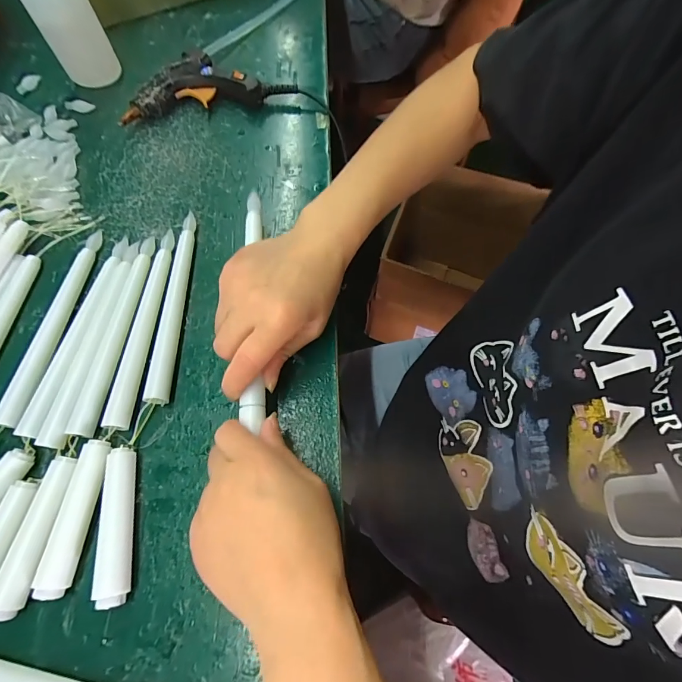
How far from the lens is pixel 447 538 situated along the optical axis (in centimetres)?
41.6

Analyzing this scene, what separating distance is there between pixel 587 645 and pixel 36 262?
486mm

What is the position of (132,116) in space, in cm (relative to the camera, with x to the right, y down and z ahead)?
(-20.9, -22.5, 37.7)

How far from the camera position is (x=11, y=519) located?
0.23m

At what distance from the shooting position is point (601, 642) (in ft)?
0.73

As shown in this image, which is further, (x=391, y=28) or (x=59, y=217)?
(x=391, y=28)

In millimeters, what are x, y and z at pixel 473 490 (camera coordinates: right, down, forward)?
(130, 146, 370)

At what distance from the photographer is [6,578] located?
21.6 cm

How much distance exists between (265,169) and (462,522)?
16.18 inches

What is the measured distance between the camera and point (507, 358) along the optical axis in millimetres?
320

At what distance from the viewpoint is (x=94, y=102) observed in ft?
1.30

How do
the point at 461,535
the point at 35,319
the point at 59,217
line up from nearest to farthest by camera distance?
1. the point at 35,319
2. the point at 59,217
3. the point at 461,535

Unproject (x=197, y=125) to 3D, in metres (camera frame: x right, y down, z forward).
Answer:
(-0.149, -0.224, 0.391)

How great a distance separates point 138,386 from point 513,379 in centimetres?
28.5

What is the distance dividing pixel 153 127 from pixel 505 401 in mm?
434

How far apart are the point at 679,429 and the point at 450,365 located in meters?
0.24

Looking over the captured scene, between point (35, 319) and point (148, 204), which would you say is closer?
point (35, 319)

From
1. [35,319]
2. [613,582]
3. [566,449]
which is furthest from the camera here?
[35,319]

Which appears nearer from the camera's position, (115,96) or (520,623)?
(520,623)

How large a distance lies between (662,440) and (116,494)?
11.65 inches

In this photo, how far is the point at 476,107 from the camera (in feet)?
0.96

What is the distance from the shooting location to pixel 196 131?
1.271ft

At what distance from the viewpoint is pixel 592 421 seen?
21.7 cm
